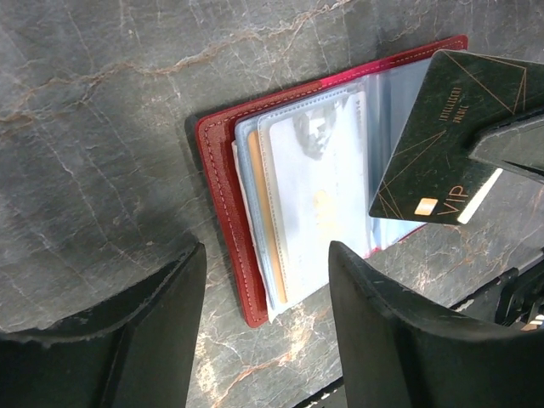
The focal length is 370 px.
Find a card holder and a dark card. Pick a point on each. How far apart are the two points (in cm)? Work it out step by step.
Card holder: pixel (215, 127), depth ≈ 13.2 cm
Dark card: pixel (480, 88), depth ≈ 14.2 cm
Offset across the image ≈ 10.3 cm
Depth offset = 14.2 - 13.2 = 1.0 cm
Total distance = √(offset across the image² + depth offset²) = √(10.3² + 1.0²) = 10.3 cm
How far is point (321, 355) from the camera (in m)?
0.225
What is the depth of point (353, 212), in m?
0.182
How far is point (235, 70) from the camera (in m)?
0.135
